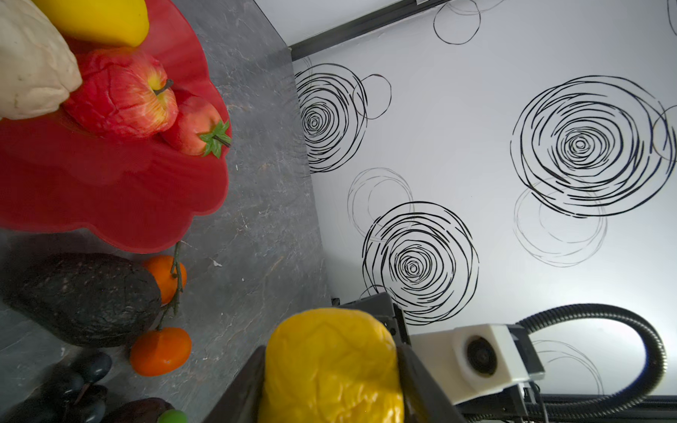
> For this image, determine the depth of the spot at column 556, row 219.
Somewhere near 63.7 cm.
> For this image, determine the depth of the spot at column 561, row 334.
Somewhere near 64.2 cm.
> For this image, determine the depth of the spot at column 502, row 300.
Somewhere near 66.5 cm.
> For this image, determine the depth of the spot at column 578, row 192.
Somewhere near 62.6 cm.
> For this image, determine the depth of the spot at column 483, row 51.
Somewhere near 68.2 cm.
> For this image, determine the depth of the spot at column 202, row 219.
Somewhere near 31.8 cm.
